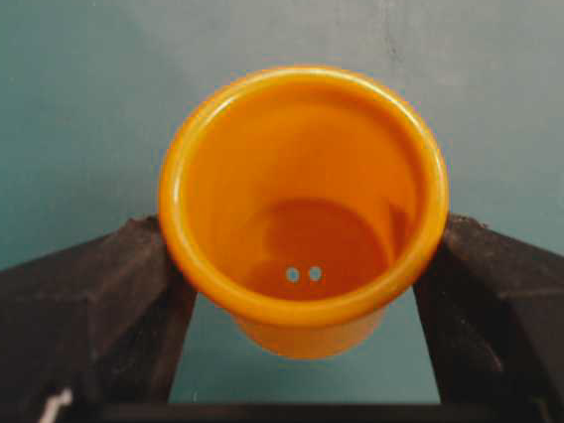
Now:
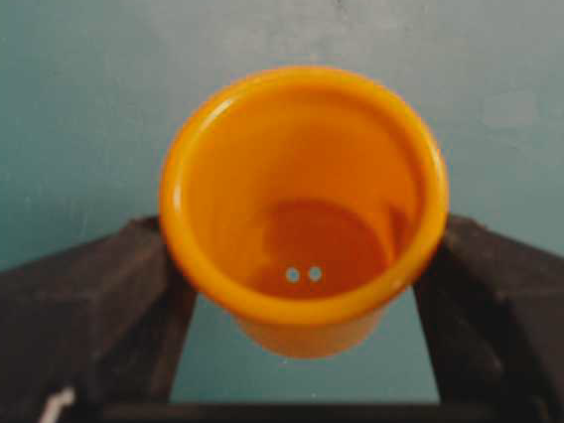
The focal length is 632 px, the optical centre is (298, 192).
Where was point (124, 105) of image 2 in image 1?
[145, 161]
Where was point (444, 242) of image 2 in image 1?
on the gripper
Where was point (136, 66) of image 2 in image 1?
[161, 115]
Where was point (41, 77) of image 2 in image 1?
[53, 123]
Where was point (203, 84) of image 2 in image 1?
hidden
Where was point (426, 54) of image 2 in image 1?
[492, 117]
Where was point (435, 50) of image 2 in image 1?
[503, 113]
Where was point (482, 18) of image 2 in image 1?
[556, 78]
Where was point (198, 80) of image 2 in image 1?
hidden
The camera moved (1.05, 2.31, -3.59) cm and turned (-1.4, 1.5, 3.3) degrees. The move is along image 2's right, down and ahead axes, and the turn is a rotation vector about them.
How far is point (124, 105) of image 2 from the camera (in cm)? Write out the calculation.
Match in image 1: (145, 161)
Lens distortion: small
Corrected for the turn = (145, 161) rotated by (1.4, -1.5, -3.3) degrees = (125, 155)
Shift in y = 155 − 105 = 50 px
Pixels from centre = 155 − 192 = -37 px
Depth = (focal length × move down − pixels from centre × move ahead) / shift = (632 × 2.31 − (-37) × (-3.59)) / 50 = (1459.92 − 132.83) / 50 = 1327.09 / 50 = 26.5 cm
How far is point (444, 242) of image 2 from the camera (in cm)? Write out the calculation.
Match in image 1: it moves with the camera, so can't triangulate
Depth by eye ≈ 11.7 cm
